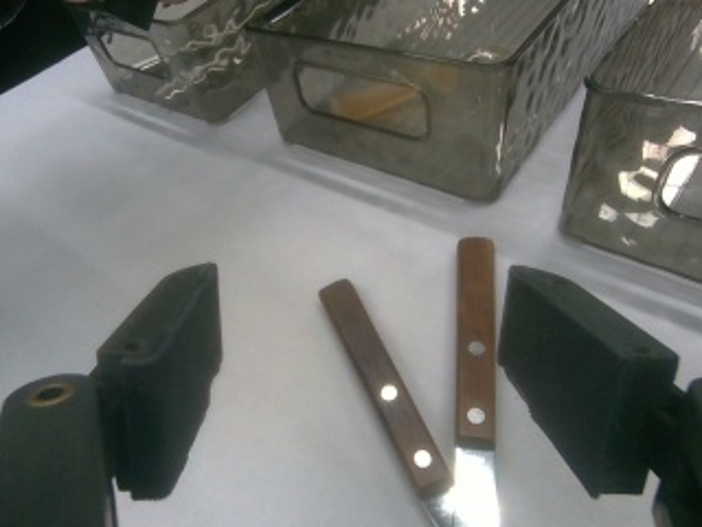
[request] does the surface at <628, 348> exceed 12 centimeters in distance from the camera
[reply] Nope.
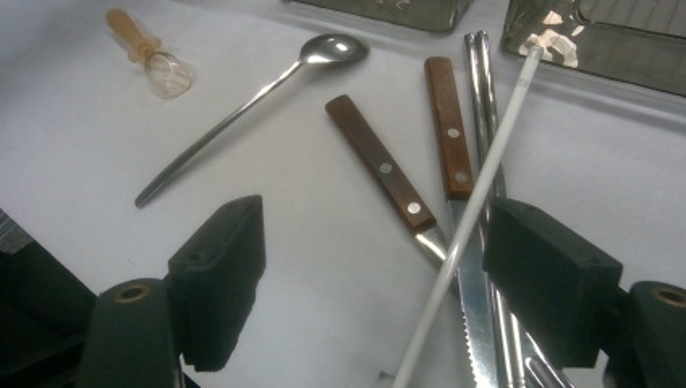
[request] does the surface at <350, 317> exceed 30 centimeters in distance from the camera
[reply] Nope.
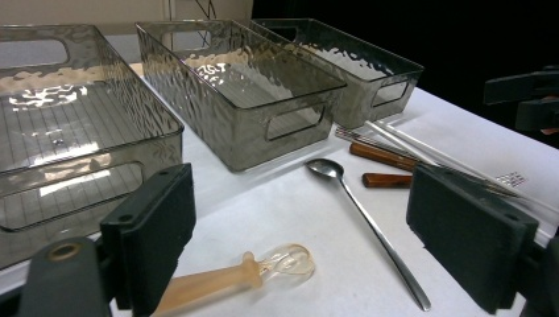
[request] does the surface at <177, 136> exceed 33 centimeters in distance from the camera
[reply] Nope.
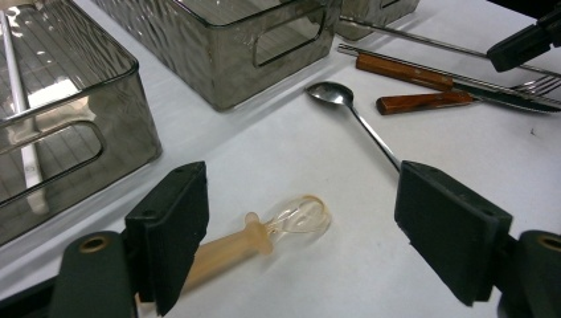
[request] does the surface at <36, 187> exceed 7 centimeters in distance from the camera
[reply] Yep.
